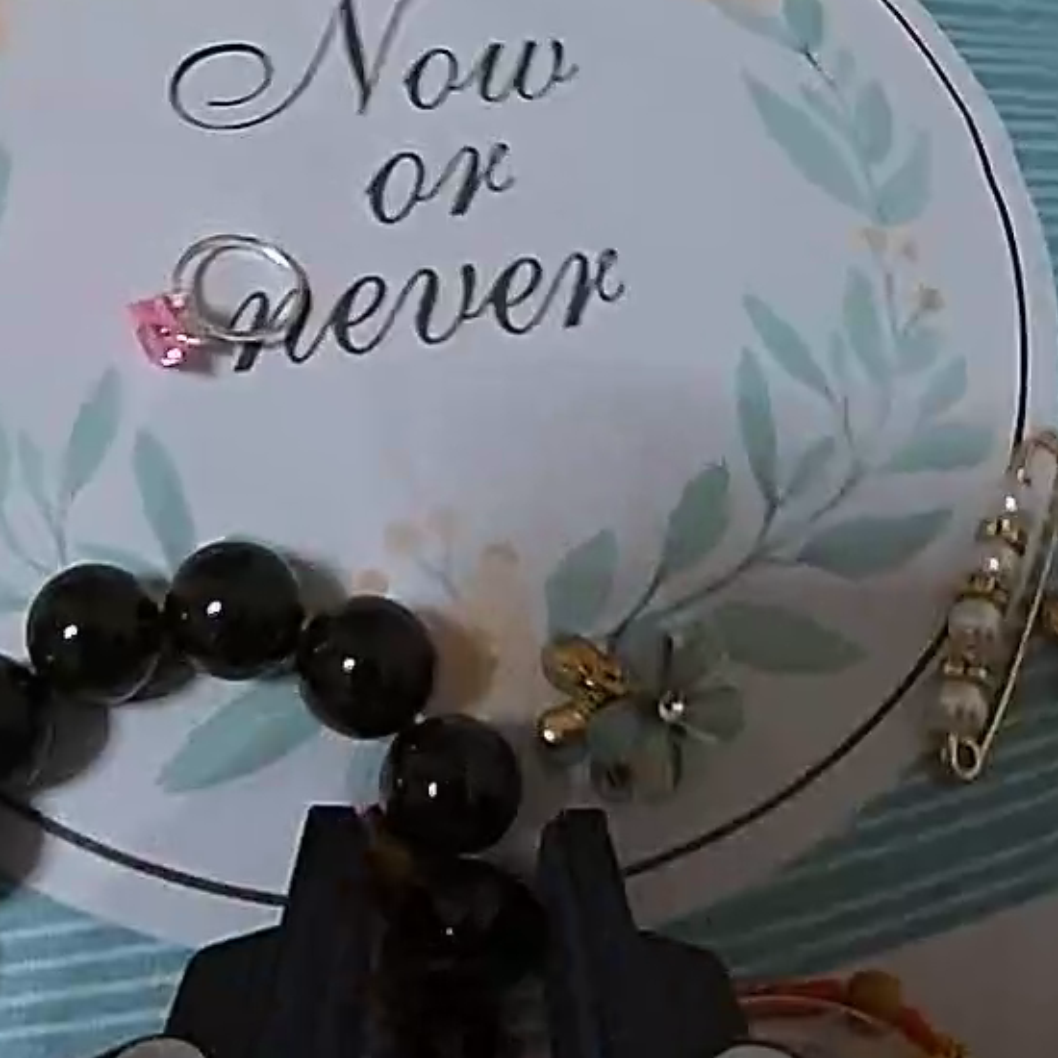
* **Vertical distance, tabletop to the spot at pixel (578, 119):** 0.0 cm
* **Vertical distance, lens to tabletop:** 13.4 cm
